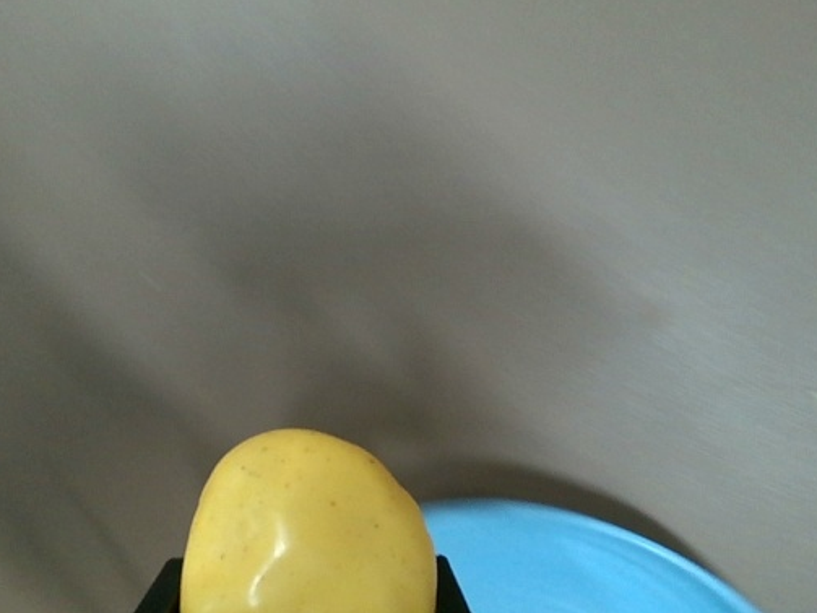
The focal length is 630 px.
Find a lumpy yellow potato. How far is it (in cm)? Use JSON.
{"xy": [307, 589], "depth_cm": 11.4}
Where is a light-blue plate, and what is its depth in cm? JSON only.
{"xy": [567, 574], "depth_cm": 20.2}
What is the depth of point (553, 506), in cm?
20.7
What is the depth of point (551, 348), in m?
0.201
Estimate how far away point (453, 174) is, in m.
0.203
